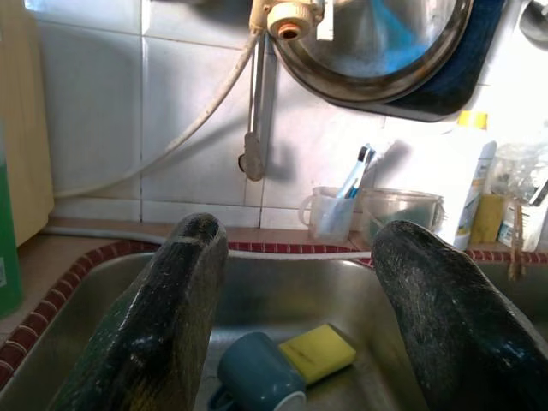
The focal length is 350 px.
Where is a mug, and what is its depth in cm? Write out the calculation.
Pixel: (259, 380)
Edges: (217, 371), (297, 371)
Span in the image = 297 - 217 = 80 px
True span ≈ 9.9 cm
Distance = focal length * true span / span in the image = 350 * 9.9 / 80 = 43.3 cm
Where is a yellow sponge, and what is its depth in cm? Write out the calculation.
Pixel: (318, 353)
Edges: (308, 331), (329, 373)
Span in the image = sqrt((329 - 308)^2 + (373 - 331)^2) = 47 px
True span ≈ 6.9 cm
Distance = focal length * true span / span in the image = 350 * 6.9 / 47 = 51.4 cm
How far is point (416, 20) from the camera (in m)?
0.435
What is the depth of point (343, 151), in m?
0.567
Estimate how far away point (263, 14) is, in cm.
31.6
